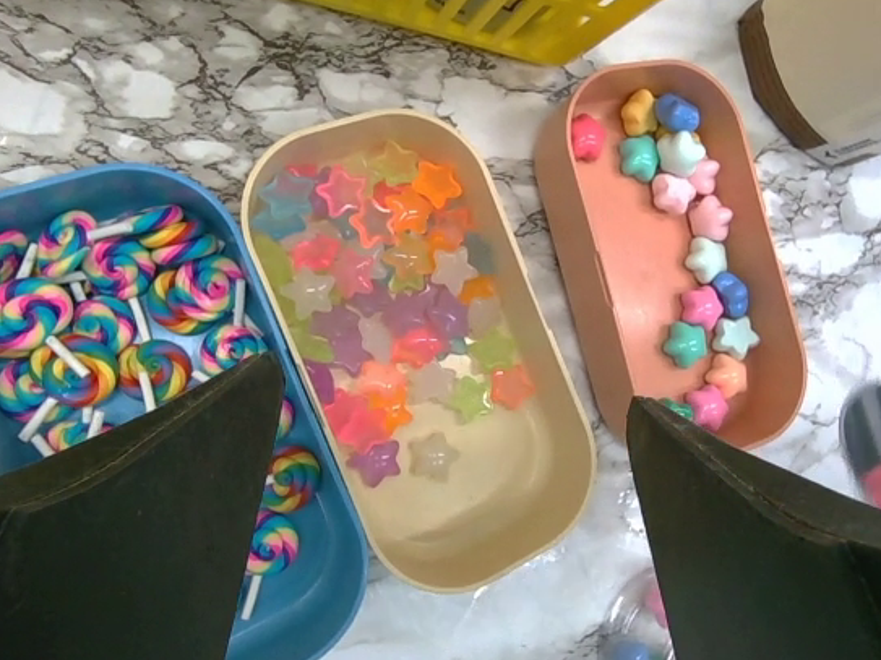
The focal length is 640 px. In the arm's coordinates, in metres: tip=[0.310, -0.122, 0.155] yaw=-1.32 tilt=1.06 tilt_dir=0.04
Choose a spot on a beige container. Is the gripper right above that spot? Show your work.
Beige container: pixel (868, 26)
Where the gripper would land: (358, 420)
Gap right in the picture: about 0.229 m
Gap up in the picture: about 0.186 m
Picture right, in the arm's axes = (cos(yaw), sin(yaw)) = (cos(-1.32), sin(-1.32)) = (0.248, -0.969)
Picture up, in the arm's axes = (-sin(yaw), cos(yaw)) = (0.969, 0.248)
Move = gap right * picture right + gap up * picture up = 0.229 * (0.248, -0.969) + 0.186 * (0.969, 0.248) = (0.237, -0.176) m
New position = tip + move = (0.310, -0.122) + (0.237, -0.176) = (0.547, -0.298) m
Distance to move = sqrt(0.237^2 + (-0.176)^2) = 0.295 m
Lined up (within 0.02 m)? 0.295 >= 0.02, so no
